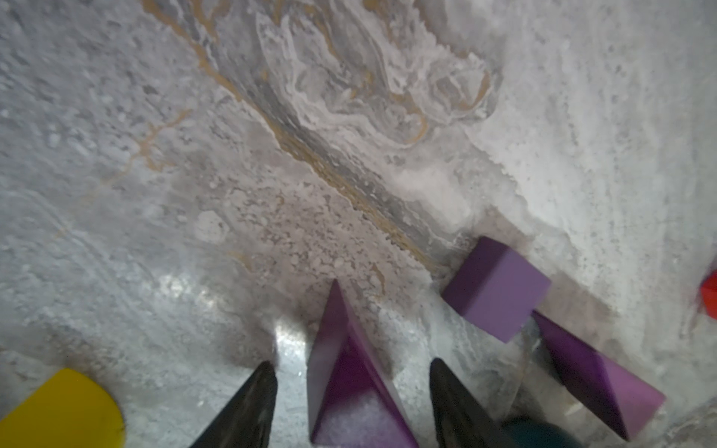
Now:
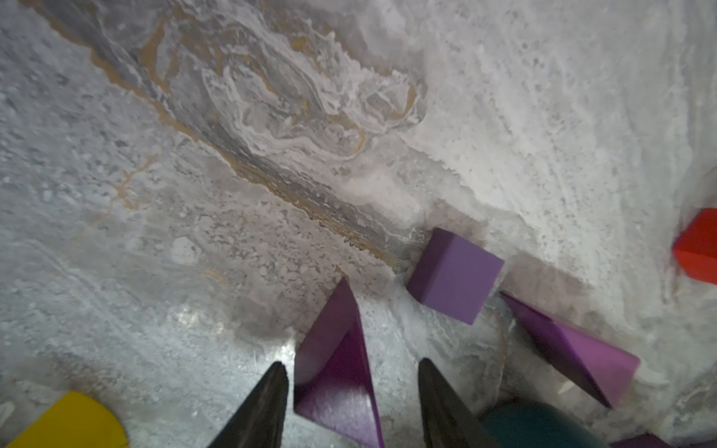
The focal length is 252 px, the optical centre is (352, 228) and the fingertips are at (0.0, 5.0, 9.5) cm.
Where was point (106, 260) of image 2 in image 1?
[119, 226]
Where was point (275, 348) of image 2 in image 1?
[295, 344]
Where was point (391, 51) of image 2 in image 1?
[472, 30]
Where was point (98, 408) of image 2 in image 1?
[94, 389]
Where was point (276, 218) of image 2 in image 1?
[317, 203]
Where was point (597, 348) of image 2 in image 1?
[631, 383]
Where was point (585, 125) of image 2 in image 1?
[651, 147]
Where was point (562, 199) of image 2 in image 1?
[611, 222]
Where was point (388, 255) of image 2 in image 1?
[429, 259]
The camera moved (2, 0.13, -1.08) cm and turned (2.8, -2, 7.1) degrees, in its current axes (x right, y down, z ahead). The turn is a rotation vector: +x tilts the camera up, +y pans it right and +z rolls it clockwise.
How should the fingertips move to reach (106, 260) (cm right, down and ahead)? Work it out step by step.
Match in image 1: (119, 226)
Lens distortion: small
With the camera's turn undone = (119, 226) rotated by (-2.8, 2, -7.1) degrees = (136, 266)
Parallax in x = 136 - 106 = 30 px
Pixels from centre = 136 - 352 = -216 px
Depth = (focal length * move right - pixels from centre * move ahead) / parallax = (252 * 2 - (-216) * (-1.08)) / 30 = (504 - 233.28) / 30 = 270.72 / 30 = 9.0 cm
Right of the camera = (x - centre x) * depth / focal length = (106 - 352) * 9.0 / 252 = -8.8 cm
Down from the camera = (y - centre y) * depth / focal length = (260 - 228) * 9.0 / 252 = 1.1 cm
From the fingertips = (right, down, depth) - fingertips = (-8.8, 1.1, 9.0) - (0.0, 5.0, 9.5) = (-8.8, -3.9, -0.5) cm
Would closing now pinch that exact spot? no
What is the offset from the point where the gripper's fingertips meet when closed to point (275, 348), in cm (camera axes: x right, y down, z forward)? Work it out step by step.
Match in image 1: (295, 344)
Lens distortion: small
With the camera's turn undone = (295, 344) rotated by (-2.8, 2, -7.1) degrees = (319, 364)
Parallax in x = 319 - 275 = 44 px
Pixels from centre = 319 - 352 = -33 px
Depth = (focal length * move right - pixels from centre * move ahead) / parallax = (252 * 2 - (-33) * (-1.08)) / 44 = (504 - 35.64) / 44 = 468.36 / 44 = 10.6 cm
Right of the camera ≈ -3.2 cm
Down from the camera ≈ 4.7 cm
From the fingertips = (right, down, depth) - fingertips = (-3.2, 4.7, 10.6) - (0.0, 5.0, 9.5) = (-3.2, -0.3, 1.1) cm
Would closing now pinch that exact spot? maybe
